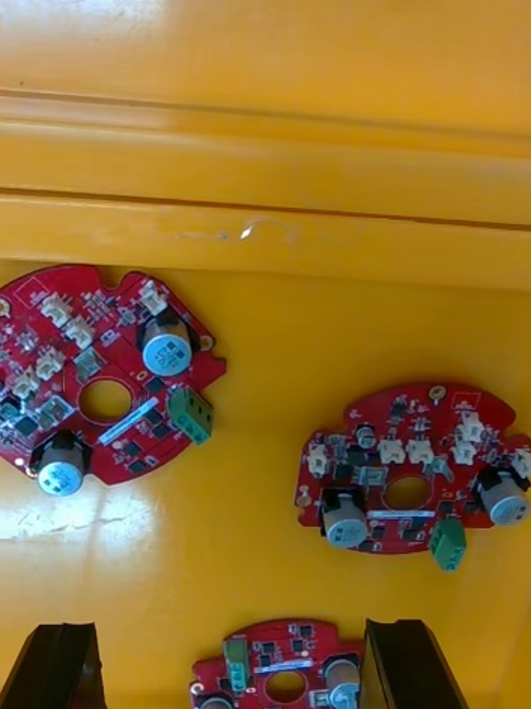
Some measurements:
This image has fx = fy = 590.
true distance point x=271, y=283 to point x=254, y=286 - 0.6 centimeters
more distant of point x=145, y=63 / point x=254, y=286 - point x=254, y=286
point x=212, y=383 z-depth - 22.1 centimeters
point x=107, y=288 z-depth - 19.4 centimeters
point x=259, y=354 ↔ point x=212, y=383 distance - 2.0 centimeters
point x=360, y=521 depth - 22.5 centimeters
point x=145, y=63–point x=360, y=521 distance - 17.5 centimeters
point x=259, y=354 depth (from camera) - 21.9 centimeters
